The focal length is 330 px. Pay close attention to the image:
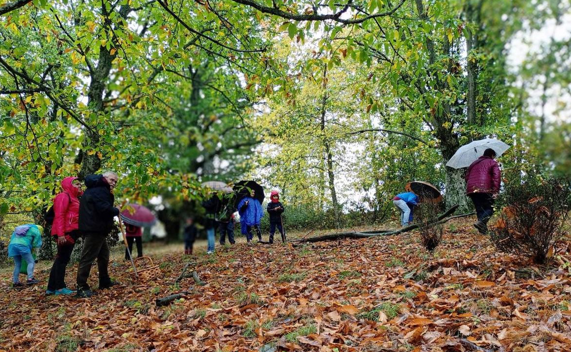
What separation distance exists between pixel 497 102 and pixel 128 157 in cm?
329

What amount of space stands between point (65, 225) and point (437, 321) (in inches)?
212

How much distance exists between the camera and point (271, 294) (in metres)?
4.38

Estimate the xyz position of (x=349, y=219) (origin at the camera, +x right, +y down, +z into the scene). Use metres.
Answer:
(3.03, 2.06, 16.01)

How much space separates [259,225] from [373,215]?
8.29 meters

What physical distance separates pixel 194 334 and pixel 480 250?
14.1ft

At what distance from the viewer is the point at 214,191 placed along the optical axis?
4.43ft

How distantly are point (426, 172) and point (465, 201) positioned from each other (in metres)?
6.05

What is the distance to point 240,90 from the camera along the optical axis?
4513 millimetres

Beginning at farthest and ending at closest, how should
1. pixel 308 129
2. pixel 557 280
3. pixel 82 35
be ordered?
pixel 308 129, pixel 82 35, pixel 557 280

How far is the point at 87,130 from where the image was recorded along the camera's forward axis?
455cm

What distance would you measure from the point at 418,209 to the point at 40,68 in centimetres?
686

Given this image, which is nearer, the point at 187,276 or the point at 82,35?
the point at 82,35

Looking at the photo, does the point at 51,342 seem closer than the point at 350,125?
Yes

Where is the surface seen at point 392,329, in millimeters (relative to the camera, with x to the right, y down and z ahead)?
(939, 1351, 2950)

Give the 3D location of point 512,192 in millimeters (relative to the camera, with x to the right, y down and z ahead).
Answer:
(2964, 218, 4408)

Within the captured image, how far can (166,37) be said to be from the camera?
5.11 metres

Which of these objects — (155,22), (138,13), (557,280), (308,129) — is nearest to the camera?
(557,280)

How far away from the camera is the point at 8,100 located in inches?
170

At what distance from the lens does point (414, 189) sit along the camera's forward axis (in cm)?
1085

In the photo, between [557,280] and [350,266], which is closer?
[557,280]

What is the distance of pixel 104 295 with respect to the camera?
523cm

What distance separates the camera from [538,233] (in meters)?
3.95
